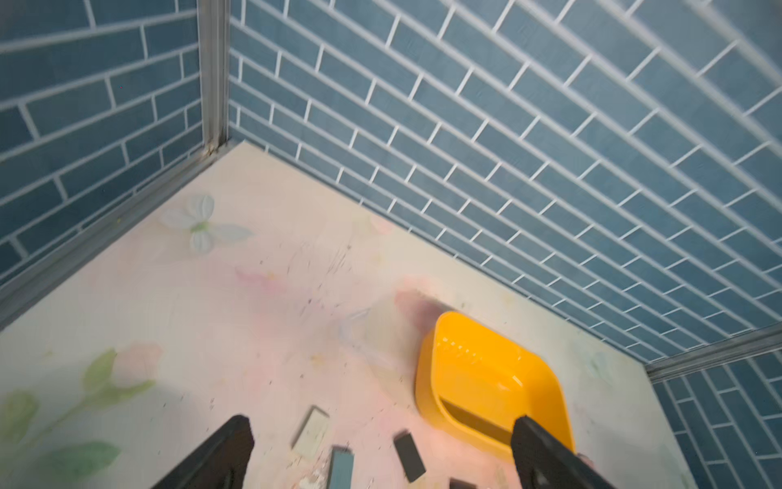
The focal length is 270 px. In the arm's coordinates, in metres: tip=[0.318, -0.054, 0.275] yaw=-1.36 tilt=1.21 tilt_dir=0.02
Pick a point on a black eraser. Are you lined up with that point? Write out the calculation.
Black eraser: pixel (411, 461)
Spot straight below the gripper: (265, 471)
Error right in the picture ≈ 0.168 m
Error up in the picture ≈ 0.013 m
Picture right, in the arm's axes = (cos(yaw), sin(yaw)) = (cos(-1.36), sin(-1.36)) = (0.209, -0.978)
Picture up, in the arm's axes = (-sin(yaw), cos(yaw)) = (0.978, 0.209)
Move = error right · picture right + error up · picture up = 0.168 · (0.209, -0.978) + 0.013 · (0.978, 0.209) = (0.048, -0.162) m
New position = tip + move = (0.318, -0.054) + (0.048, -0.162) = (0.366, -0.216) m
Distance to move = √(0.048² + (-0.162)²) = 0.169 m
Lined up (within 0.02 m)? 0.169 ≥ 0.02, so no
